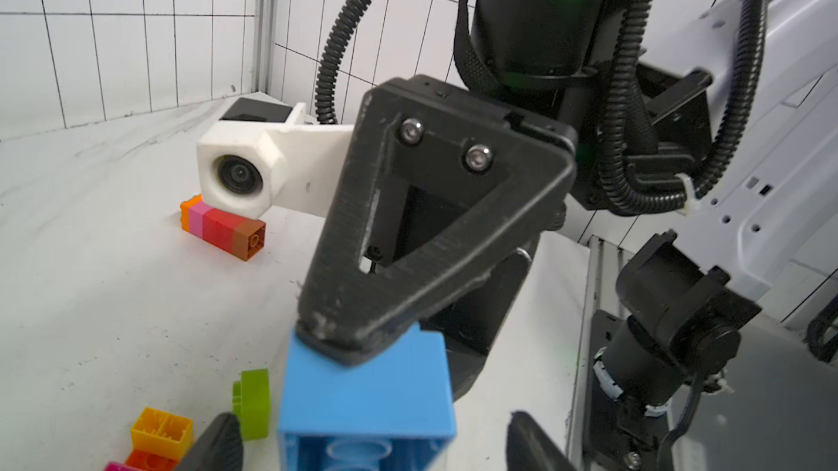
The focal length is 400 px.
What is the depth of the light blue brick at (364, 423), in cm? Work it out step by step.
Actual size ≈ 3.2 cm
Edges: (278, 429), (454, 417)
Apparent size = √((454 − 278)² + (429 − 417)²) = 176 px
Distance = focal length × actual size ÷ apparent size = 400 × 3.2 ÷ 176 = 7.3 cm
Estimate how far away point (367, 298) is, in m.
0.080
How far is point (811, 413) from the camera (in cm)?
42.8
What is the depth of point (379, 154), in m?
0.107
